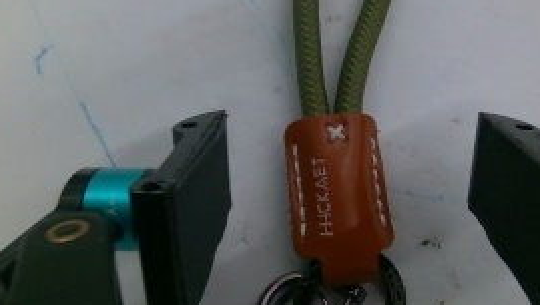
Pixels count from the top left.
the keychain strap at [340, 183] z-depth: 101mm.
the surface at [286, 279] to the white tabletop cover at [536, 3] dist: 106mm.
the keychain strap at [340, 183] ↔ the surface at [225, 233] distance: 34mm.
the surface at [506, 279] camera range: 108mm.
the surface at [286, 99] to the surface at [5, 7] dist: 86mm.
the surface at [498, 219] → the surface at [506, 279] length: 36mm.
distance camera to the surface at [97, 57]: 125mm.
